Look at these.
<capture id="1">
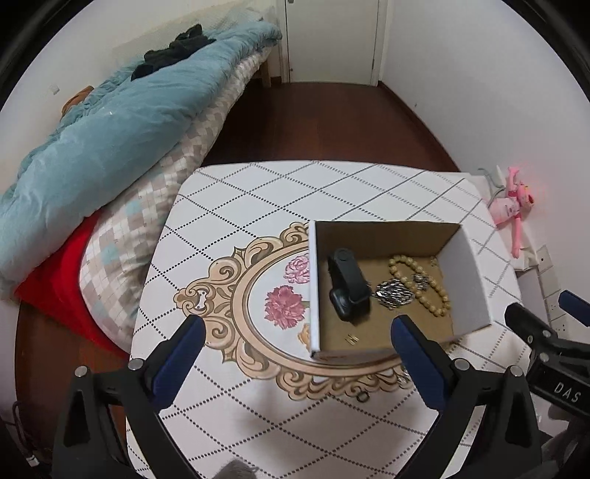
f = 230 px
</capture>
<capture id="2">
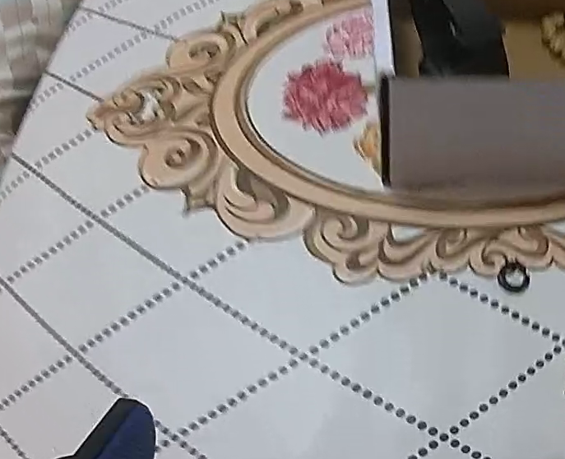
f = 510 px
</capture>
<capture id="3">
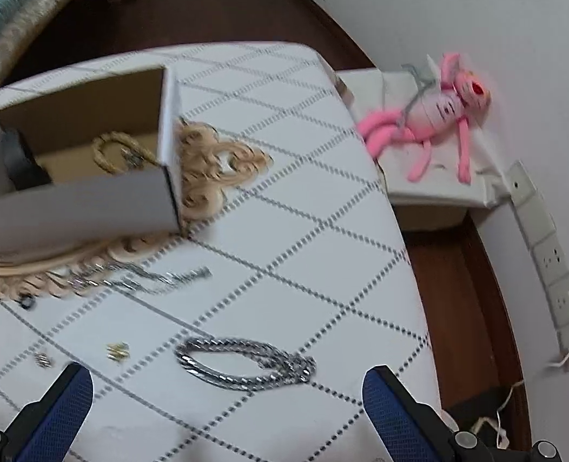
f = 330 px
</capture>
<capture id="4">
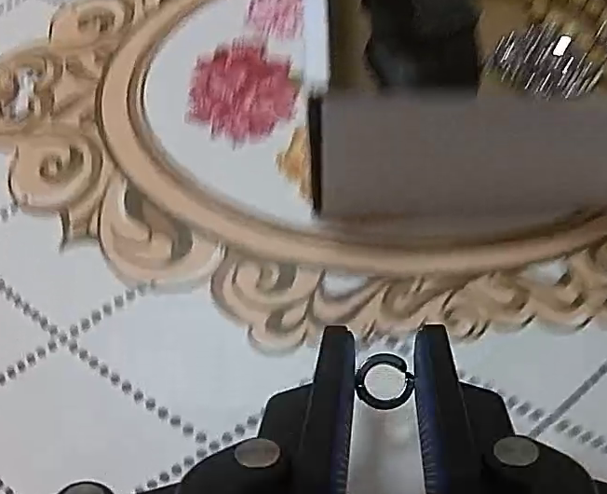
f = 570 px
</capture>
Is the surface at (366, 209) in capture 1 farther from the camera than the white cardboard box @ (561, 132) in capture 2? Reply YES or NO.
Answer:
YES
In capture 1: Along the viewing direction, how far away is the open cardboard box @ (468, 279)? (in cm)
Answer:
around 19.3 cm
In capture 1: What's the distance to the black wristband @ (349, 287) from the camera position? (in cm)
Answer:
around 19.6 cm
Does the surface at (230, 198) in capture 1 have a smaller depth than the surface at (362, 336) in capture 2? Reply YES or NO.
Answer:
NO
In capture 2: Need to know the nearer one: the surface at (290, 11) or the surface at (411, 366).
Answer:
the surface at (411, 366)
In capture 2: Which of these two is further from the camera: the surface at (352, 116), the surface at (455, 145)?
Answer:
the surface at (352, 116)
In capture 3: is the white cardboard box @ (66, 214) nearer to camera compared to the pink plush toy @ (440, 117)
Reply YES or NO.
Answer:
YES
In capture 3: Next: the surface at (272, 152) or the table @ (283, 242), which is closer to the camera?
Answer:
the table @ (283, 242)
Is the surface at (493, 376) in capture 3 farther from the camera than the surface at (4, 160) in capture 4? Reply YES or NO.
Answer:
YES
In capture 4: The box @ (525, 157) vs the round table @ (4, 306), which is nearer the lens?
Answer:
the box
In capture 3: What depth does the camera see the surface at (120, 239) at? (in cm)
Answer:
around 22.5 cm
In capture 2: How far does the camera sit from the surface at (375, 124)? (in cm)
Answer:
around 23.6 cm
